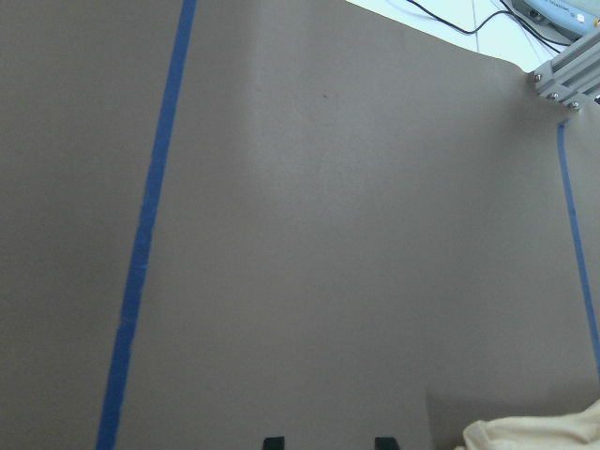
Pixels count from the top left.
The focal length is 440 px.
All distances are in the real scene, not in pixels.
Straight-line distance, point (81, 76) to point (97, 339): 175mm.
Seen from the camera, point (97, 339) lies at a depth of 248mm.
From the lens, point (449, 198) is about 386mm away.
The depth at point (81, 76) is 293mm.
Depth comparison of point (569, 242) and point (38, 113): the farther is point (569, 242).
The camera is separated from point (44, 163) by 267mm.
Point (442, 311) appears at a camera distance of 344mm.
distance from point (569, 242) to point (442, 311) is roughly 182mm
